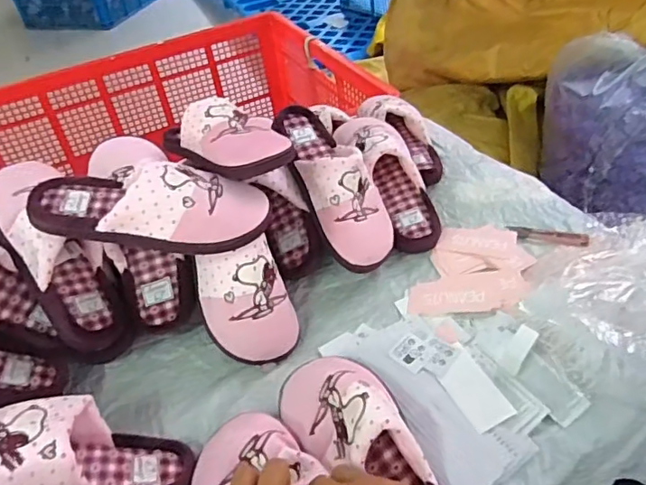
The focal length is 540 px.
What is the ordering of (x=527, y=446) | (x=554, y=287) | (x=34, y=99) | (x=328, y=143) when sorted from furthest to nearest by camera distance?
(x=34, y=99) > (x=328, y=143) > (x=554, y=287) > (x=527, y=446)

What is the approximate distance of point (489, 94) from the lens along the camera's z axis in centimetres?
140.5

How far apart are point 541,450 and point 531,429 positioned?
19 mm

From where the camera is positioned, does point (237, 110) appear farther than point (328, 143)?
No

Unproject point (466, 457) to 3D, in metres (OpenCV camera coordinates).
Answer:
(0.129, 0.191, 0.508)

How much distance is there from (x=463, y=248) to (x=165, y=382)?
39.8cm

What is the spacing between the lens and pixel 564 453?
513 mm

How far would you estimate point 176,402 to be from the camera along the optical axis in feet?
2.019

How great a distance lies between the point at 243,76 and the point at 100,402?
1107 mm

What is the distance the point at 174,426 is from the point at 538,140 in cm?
107.1

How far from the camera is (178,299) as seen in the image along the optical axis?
658 mm

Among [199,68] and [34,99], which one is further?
[199,68]

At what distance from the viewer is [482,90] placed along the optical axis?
1.409m

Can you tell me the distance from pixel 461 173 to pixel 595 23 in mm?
590

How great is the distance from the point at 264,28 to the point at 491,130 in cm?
68.3

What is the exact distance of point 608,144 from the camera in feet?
3.394

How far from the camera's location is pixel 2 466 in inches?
18.22

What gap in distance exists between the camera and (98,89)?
53.77 inches

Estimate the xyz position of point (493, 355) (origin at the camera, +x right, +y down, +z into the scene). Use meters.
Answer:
(0.178, 0.116, 0.576)

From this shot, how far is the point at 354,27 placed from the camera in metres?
2.211

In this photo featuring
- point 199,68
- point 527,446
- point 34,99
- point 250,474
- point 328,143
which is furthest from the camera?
point 199,68

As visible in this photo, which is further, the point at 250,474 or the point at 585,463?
the point at 585,463

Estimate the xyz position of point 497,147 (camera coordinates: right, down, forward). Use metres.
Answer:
(0.410, -0.225, 1.248)
